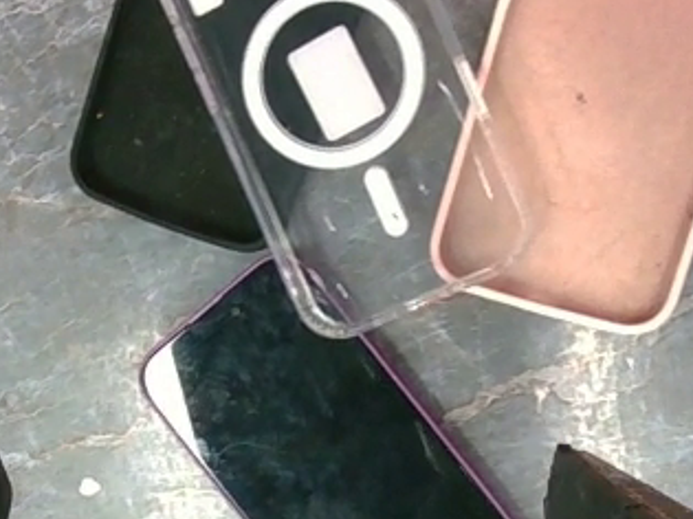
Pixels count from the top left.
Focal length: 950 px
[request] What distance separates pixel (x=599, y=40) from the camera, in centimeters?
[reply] Roughly 29.9 centimetres from the viewpoint.
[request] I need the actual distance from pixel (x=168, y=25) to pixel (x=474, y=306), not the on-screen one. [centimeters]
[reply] approx 13.4 centimetres
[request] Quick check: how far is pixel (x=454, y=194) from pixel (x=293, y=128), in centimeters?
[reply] Around 5.4 centimetres, point to point.
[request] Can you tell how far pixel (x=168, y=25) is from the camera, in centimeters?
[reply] It's 31.4 centimetres away.
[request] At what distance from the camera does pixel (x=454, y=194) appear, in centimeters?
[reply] 29.6 centimetres.
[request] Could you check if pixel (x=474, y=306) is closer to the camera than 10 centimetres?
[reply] no
